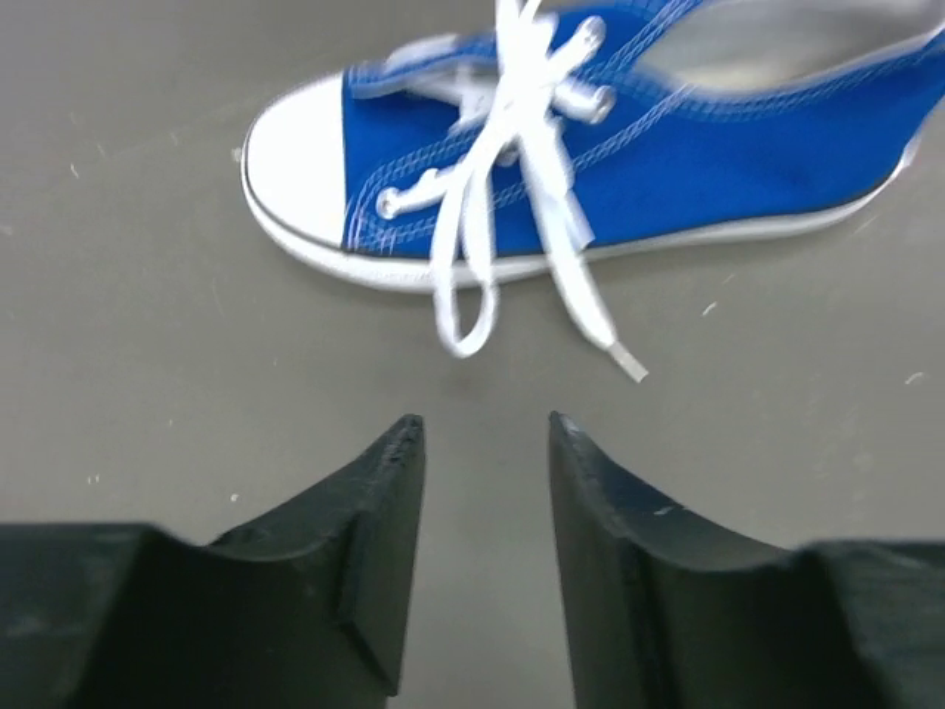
Input: How far is the shoe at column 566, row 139 from the end effector fingertips? I need it in cm. Round it. Leave out the unit.
Output: 11
